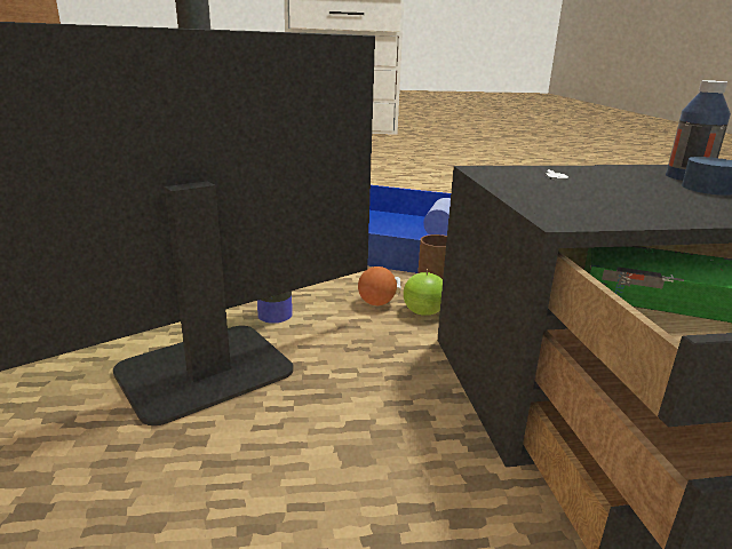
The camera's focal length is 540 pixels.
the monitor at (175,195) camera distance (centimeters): 64.3
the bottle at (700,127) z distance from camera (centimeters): 70.3
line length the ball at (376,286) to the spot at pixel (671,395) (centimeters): 60.7
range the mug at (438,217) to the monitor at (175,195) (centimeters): 69.6
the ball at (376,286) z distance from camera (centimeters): 95.7
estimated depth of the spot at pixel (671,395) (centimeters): 38.7
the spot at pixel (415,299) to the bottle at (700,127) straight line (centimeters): 48.0
